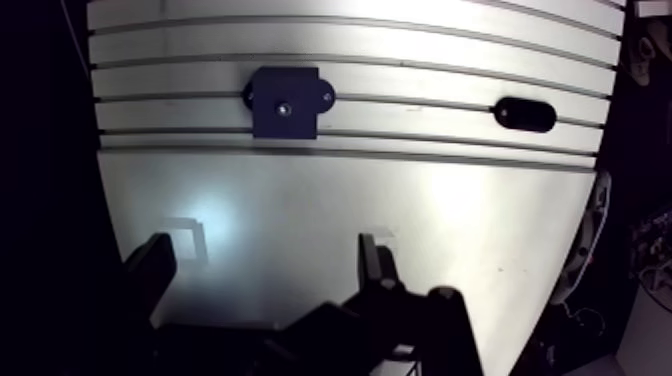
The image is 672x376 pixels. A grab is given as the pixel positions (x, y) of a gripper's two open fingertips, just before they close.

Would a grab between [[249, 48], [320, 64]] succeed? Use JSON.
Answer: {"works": false, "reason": "slips"}

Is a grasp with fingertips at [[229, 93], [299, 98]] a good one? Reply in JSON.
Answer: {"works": false, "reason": "finger_hits_object"}

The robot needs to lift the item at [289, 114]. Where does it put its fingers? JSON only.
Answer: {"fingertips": [[250, 105], [325, 103]]}

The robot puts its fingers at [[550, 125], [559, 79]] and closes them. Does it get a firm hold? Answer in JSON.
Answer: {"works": false, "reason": "slips"}

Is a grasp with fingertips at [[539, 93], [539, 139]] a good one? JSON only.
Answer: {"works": true}

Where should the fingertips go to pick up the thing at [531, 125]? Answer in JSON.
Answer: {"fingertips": [[518, 142], [540, 88]]}

